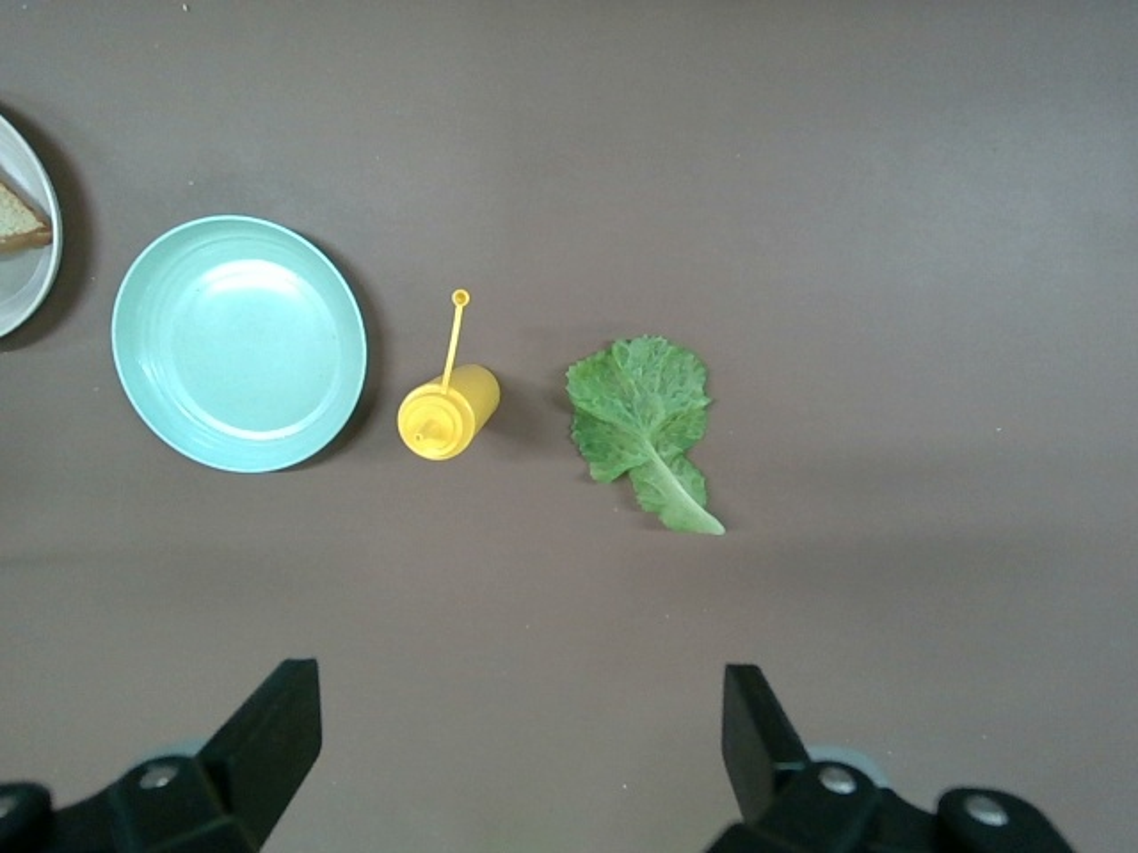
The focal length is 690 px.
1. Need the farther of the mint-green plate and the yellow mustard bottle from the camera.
the mint-green plate
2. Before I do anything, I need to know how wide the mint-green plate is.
20.0 centimetres
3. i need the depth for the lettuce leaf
54.1 centimetres
